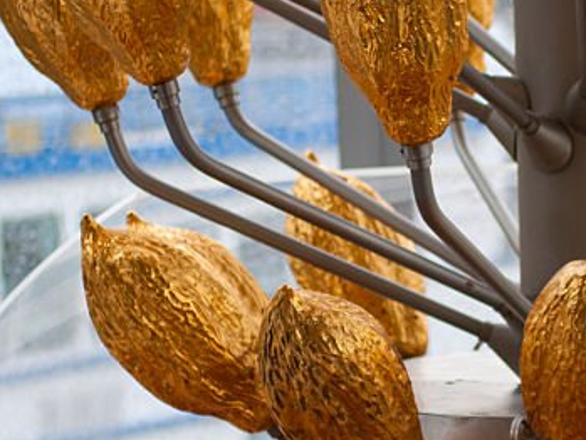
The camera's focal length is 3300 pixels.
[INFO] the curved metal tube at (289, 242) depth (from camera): 2.04 metres.
